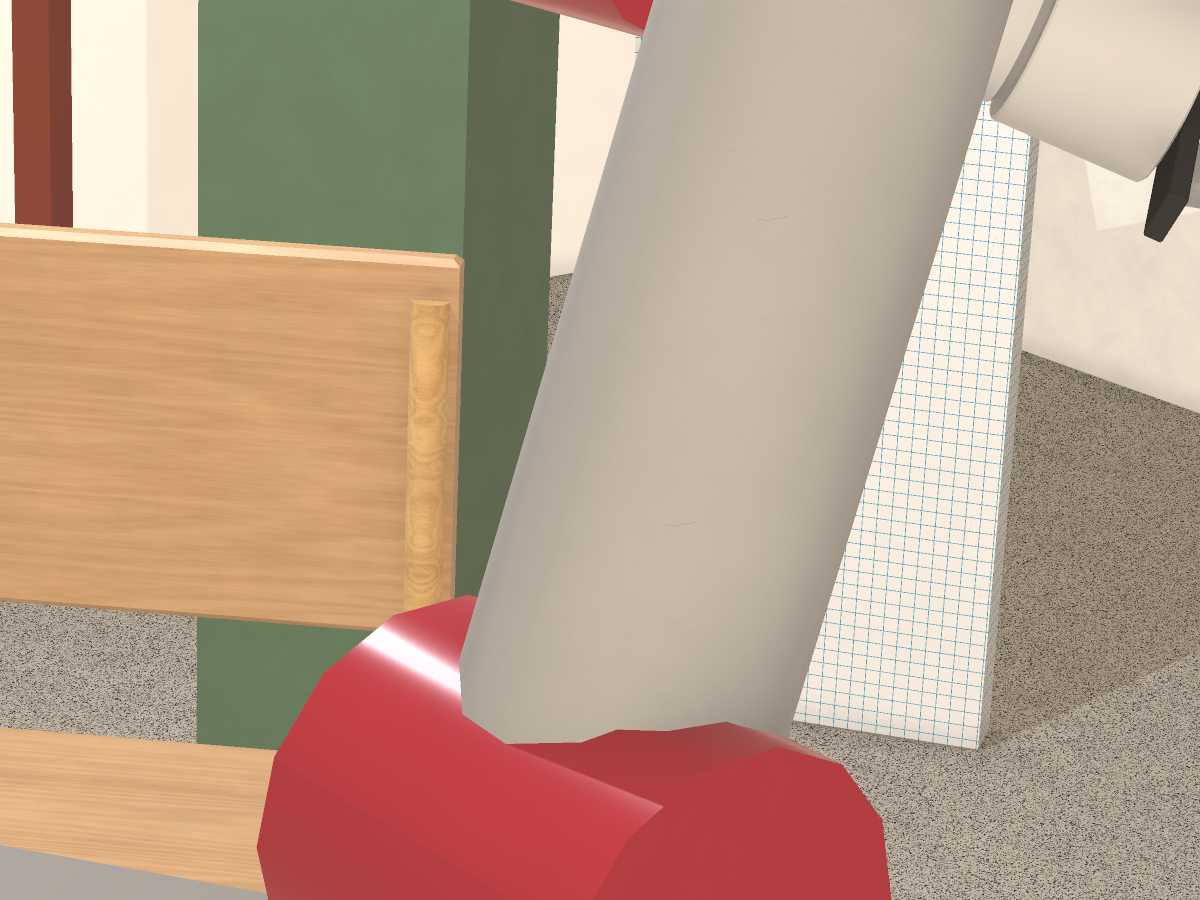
more distant: the spot at pixel (805, 34) or the spot at pixel (951, 225) - The spot at pixel (951, 225)
the spot at pixel (833, 612)–the spot at pixel (951, 225) distance - 0.46 metres
the spot at pixel (910, 171) observed depth - 0.77 metres
